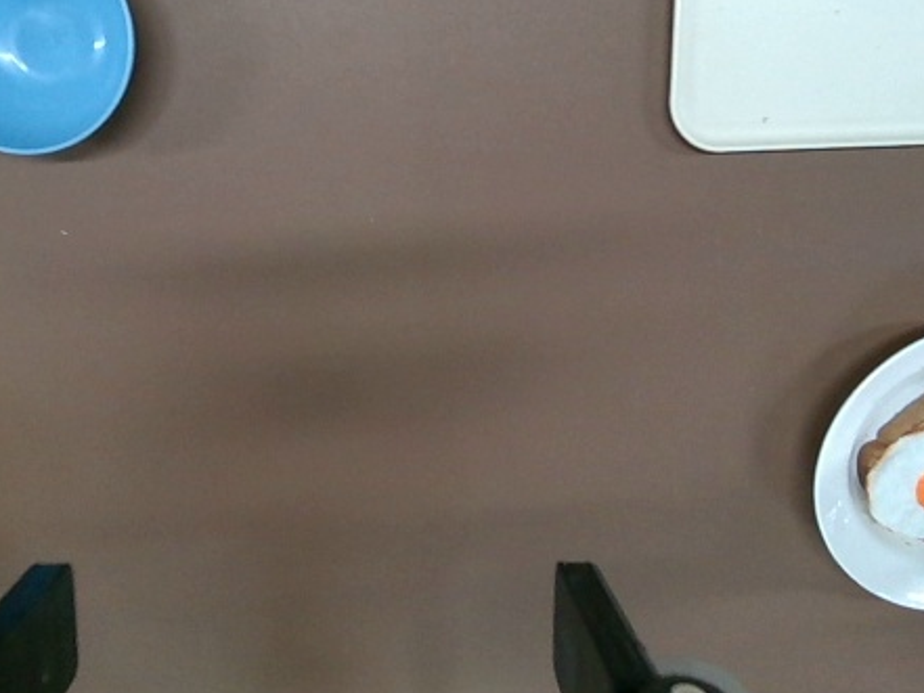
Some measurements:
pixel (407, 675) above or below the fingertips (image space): below
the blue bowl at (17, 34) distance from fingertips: 44.9 cm
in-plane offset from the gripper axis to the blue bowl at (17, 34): left by 20.9 cm, then up by 18.0 cm
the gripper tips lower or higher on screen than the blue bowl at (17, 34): lower
